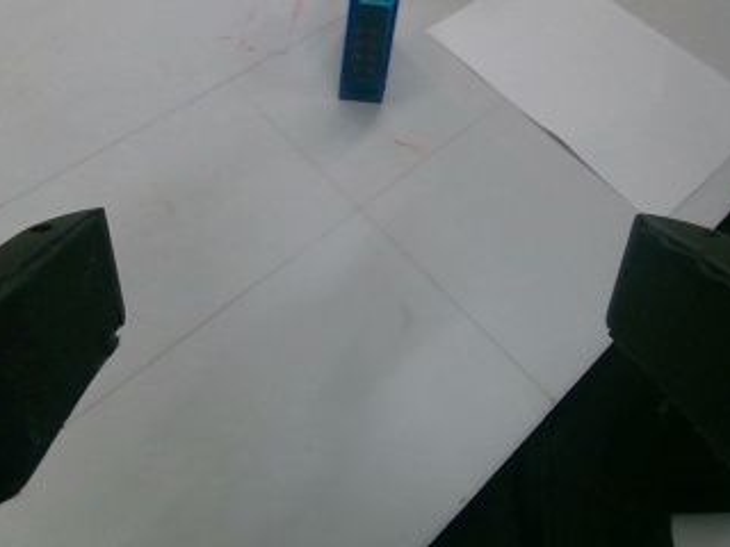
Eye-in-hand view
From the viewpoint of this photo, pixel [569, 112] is 24.8 cm away.
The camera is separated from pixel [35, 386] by 6.5 cm.
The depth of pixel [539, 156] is 23.4 cm.
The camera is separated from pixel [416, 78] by 24.5 cm.
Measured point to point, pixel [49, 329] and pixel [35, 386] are 0.8 cm apart.
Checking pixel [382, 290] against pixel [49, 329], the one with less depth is pixel [49, 329].
